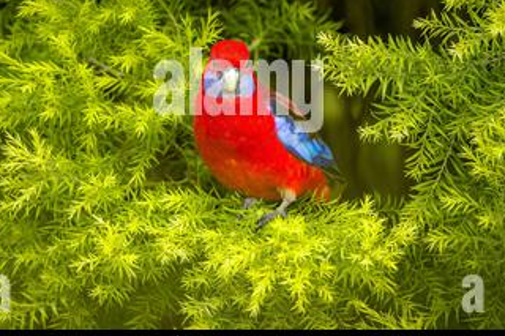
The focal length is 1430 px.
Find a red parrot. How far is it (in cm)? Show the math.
Position in the image: (254, 134)
Endpoints: (207, 65), (297, 196)
Size in the image = sqrt((297 - 207)^2 + (196 - 65)^2) = 159 px
Physical size ≈ 14.5 cm
Depth = focal length * physical size / size in the image = 1430 * 14.5 / 159 = 130.4 cm
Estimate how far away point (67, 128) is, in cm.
138.1
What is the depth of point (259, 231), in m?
1.317
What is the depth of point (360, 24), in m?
1.672
